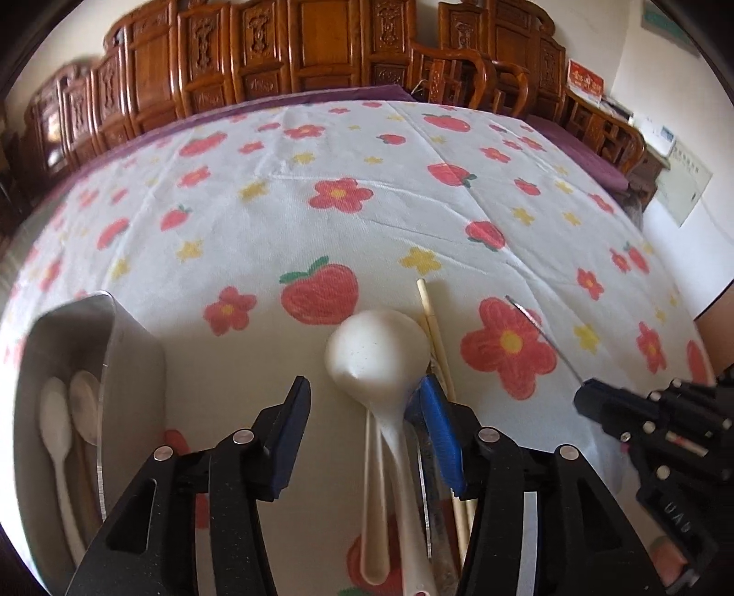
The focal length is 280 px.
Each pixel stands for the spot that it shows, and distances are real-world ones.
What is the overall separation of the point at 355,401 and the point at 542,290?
15.9cm

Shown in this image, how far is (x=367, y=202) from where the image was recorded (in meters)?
0.226

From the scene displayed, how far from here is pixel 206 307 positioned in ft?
0.538

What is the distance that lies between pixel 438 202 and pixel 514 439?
0.198 m

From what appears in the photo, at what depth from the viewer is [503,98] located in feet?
1.849

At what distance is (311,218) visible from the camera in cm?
21.1

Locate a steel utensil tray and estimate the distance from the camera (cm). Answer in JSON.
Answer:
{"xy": [133, 349], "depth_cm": 10.7}

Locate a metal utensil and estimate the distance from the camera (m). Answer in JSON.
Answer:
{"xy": [425, 486], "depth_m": 0.116}

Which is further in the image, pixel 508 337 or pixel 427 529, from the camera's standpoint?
pixel 508 337

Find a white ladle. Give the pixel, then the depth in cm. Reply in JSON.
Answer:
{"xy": [379, 353], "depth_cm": 12.5}

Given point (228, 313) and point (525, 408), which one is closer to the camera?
point (525, 408)

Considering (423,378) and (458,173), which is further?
(458,173)

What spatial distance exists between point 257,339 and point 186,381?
0.052m

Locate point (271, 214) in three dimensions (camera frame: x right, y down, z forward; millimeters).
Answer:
(-78, -81, 214)

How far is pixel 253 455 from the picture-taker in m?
0.070

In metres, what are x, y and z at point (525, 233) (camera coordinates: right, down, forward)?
(0.144, -0.071, 0.220)

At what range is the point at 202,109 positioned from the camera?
2.431 ft

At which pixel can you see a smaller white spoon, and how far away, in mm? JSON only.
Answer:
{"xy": [374, 504], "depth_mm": 111}

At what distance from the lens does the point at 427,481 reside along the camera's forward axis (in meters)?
0.117

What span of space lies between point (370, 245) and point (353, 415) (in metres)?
0.118

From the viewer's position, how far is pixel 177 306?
0.164m
